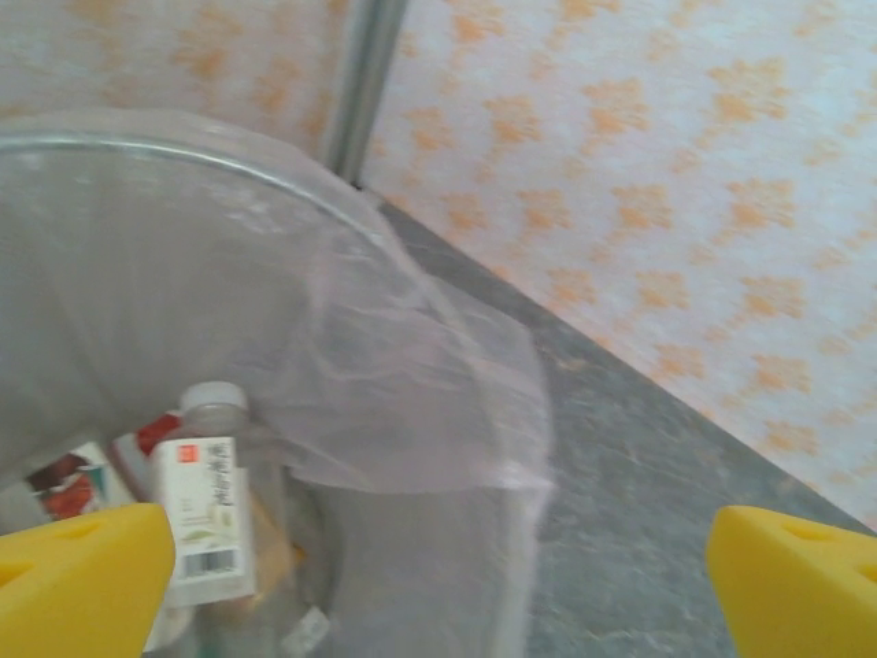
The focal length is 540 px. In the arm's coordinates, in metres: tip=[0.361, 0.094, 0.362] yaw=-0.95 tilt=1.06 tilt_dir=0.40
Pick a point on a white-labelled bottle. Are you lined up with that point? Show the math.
White-labelled bottle: at (203, 509)
Going straight down, the gripper lands at: (274, 631)
Error right in the image ≈ -0.052 m
Error up in the image ≈ 0.054 m
Image right, in the arm's axes = (cos(yaw), sin(yaw)) = (cos(-0.95), sin(-0.95)) = (0.582, -0.813)
Image up, in the arm's axes = (-sin(yaw), cos(yaw)) = (0.813, 0.582)
Move = error right × image right + error up × image up = -0.052 × (0.582, -0.813) + 0.054 × (0.813, 0.582) = (0.014, 0.074) m
Target = tip + move = (0.361, 0.094) + (0.014, 0.074) = (0.375, 0.168) m
Distance to move = √(0.014² + 0.074²) = 0.075 m
Lined up (within 0.02 m)? 0.075 ≥ 0.02, so no
